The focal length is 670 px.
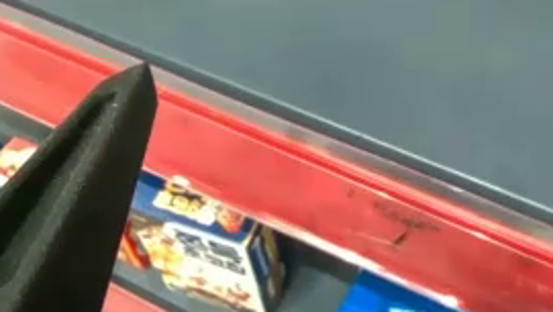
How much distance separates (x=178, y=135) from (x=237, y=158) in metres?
0.029

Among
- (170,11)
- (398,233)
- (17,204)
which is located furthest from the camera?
(170,11)

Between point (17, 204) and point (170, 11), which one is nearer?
point (17, 204)

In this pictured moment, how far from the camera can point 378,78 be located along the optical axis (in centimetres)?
28.3

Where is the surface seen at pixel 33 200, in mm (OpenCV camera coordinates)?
(-32, 6, 97)

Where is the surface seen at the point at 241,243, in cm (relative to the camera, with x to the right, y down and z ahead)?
(-2.2, 6.0, 47.7)

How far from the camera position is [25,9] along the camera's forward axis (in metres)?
0.320

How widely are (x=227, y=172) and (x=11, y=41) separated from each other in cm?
11.7

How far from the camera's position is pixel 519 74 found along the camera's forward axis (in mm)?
276

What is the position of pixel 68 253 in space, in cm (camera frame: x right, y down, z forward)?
(-2.6, 1.2, 9.2)

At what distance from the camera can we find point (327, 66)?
0.947ft

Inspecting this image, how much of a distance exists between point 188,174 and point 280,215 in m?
0.044

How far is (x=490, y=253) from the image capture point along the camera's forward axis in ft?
0.754

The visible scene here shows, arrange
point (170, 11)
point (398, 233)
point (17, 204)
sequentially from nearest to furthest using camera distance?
point (17, 204), point (398, 233), point (170, 11)

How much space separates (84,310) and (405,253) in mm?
170

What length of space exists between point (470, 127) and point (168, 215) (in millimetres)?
278

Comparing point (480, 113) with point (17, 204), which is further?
point (480, 113)

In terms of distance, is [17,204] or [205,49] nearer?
[17,204]

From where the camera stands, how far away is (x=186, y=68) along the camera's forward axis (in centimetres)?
29.4

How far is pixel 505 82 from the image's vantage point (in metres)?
0.275

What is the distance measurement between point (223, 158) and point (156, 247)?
0.280 meters

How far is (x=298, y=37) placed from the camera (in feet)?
0.979

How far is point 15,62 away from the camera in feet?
1.033
